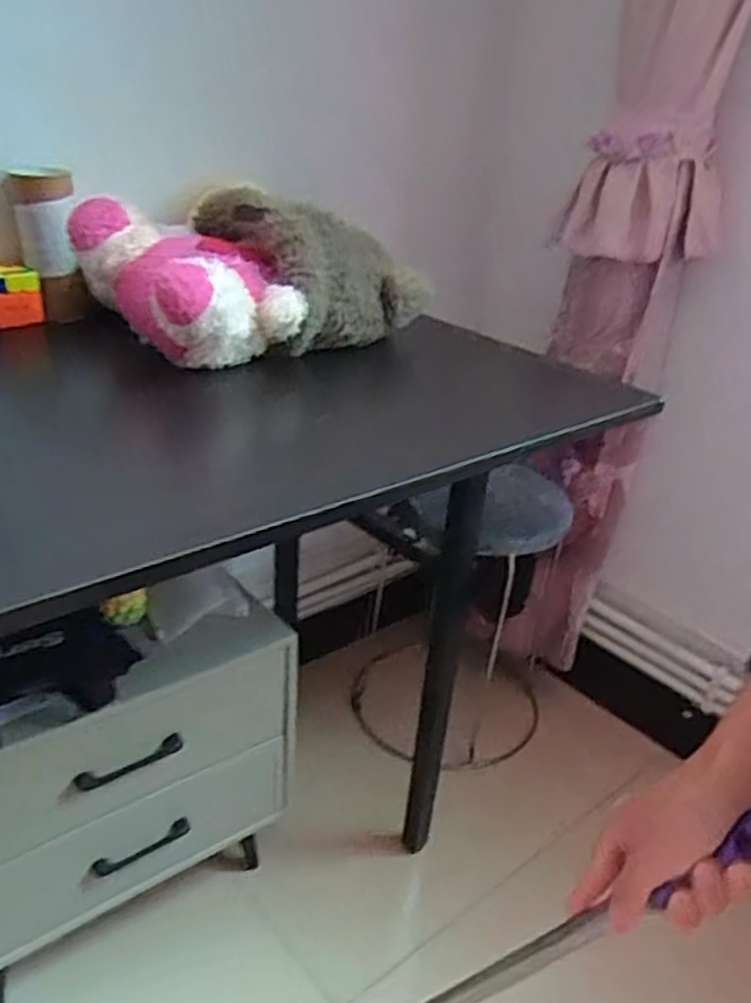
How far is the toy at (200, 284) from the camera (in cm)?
80.9
